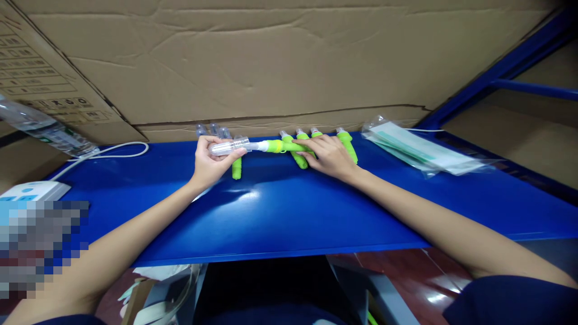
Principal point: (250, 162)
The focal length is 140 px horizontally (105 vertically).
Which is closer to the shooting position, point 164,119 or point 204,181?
point 204,181

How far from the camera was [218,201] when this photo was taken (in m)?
0.294

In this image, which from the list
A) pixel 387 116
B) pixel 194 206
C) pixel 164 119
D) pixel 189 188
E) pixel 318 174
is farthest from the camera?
pixel 387 116

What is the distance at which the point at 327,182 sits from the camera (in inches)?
12.43

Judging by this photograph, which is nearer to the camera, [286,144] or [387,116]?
[286,144]

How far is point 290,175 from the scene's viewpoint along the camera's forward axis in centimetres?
34.0

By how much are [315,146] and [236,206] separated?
220 mm

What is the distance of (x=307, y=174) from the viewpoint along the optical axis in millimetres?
337

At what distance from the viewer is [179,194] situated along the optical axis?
9.44 inches

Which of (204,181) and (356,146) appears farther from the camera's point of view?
(356,146)

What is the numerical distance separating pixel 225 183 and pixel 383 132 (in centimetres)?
48.6

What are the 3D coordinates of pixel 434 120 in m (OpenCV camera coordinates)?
(0.588, -0.177, 0.456)

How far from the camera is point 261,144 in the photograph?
10.94 inches

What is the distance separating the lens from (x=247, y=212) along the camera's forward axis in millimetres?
278

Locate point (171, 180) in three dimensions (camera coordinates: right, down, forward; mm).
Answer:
(-255, 75, 468)

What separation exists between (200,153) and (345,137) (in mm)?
397

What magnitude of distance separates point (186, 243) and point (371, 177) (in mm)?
357

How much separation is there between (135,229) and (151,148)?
339 millimetres

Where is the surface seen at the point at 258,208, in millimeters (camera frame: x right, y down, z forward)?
(19, 119, 285)

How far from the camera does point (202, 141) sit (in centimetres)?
25.5

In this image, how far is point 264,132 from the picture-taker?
44.8 cm

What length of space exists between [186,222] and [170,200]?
6.9 cm

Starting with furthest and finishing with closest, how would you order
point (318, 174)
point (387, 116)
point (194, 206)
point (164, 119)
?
1. point (387, 116)
2. point (164, 119)
3. point (318, 174)
4. point (194, 206)
